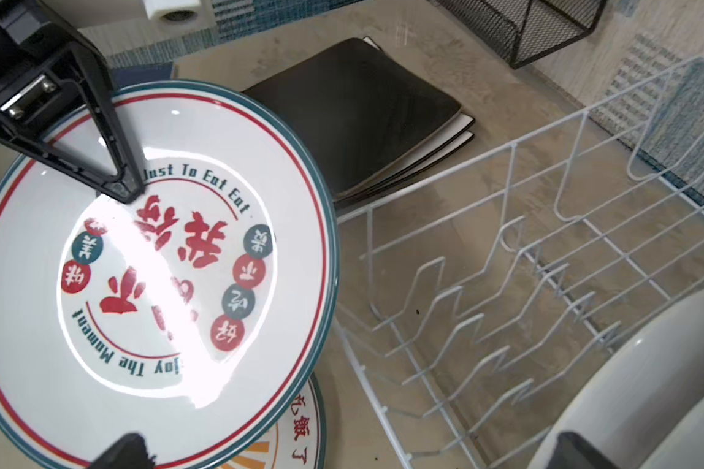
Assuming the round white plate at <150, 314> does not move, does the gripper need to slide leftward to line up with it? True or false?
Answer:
true
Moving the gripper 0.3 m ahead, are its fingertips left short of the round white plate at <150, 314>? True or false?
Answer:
false
